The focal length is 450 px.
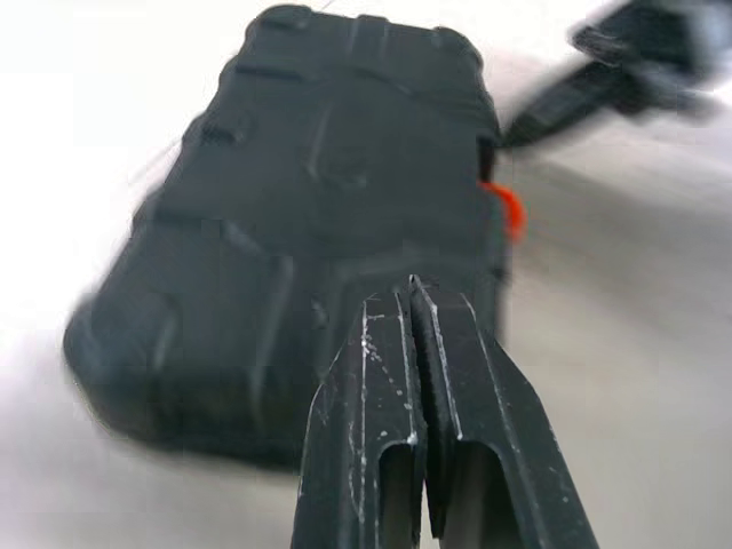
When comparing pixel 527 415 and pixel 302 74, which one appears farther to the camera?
pixel 302 74

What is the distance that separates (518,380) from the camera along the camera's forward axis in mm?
63

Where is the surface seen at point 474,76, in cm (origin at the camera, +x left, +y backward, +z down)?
(-5.4, -22.4, -9.9)

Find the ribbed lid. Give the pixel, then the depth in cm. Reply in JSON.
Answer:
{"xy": [333, 172], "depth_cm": 17.0}

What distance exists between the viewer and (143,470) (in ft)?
0.46

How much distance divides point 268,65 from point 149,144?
7.5 cm

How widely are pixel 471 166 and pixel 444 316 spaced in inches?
4.93

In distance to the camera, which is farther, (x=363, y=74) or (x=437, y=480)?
(x=363, y=74)

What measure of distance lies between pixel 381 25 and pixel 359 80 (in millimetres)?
59

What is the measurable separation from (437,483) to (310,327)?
0.238 ft

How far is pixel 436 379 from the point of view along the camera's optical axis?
0.06 metres

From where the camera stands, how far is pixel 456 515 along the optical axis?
0.06 metres

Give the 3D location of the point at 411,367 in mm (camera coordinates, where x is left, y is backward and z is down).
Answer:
(-6, -64, 13)

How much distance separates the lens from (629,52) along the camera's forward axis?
0.708 feet

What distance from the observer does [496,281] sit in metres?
0.14

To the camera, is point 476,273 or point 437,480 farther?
point 476,273

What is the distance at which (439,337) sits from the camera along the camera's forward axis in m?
0.07

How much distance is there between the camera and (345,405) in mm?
60
